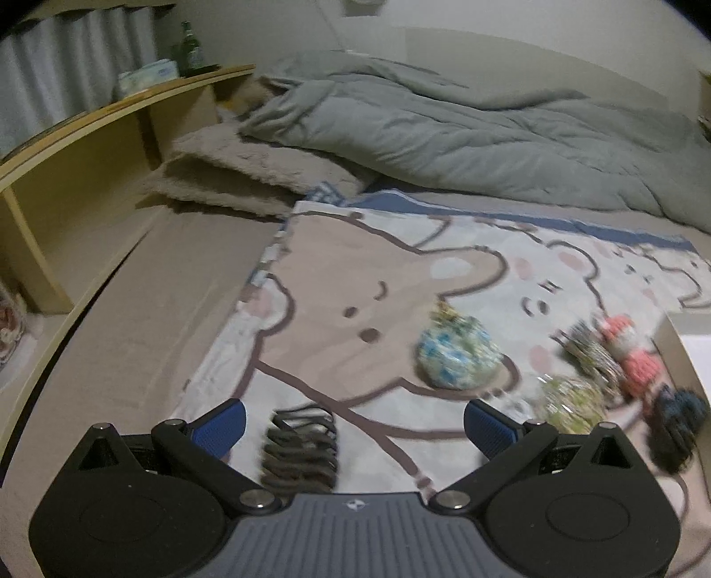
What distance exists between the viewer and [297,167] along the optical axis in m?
0.598

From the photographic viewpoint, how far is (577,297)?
41.0 cm

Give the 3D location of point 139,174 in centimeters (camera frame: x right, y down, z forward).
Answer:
(-66.5, -46.2, 78.7)

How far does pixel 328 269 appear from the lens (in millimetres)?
483

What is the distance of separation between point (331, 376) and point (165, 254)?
1.429ft

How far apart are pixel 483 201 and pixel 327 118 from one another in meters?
0.373

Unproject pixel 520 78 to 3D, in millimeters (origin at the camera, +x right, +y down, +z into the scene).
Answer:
(588, -877, 830)

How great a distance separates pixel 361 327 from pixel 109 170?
33.24 inches

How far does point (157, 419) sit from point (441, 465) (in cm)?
31.1

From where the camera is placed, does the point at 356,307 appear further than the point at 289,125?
No

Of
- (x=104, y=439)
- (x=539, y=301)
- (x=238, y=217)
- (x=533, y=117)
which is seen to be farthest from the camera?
(x=533, y=117)

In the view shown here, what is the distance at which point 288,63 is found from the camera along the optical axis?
2.320ft

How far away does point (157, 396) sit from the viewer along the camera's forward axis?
0.347 m

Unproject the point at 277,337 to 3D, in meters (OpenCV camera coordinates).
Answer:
(-0.094, 0.015, 0.396)

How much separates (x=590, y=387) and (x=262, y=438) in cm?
33.1

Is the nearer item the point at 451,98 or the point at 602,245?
the point at 602,245

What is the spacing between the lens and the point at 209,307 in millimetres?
458

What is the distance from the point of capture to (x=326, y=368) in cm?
36.2

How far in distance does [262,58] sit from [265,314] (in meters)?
1.132

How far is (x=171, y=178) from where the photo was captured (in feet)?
2.039

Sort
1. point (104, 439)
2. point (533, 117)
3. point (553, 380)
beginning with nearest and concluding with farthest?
point (104, 439)
point (553, 380)
point (533, 117)

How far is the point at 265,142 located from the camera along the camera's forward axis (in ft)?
1.915

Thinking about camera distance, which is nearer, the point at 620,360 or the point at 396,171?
the point at 620,360
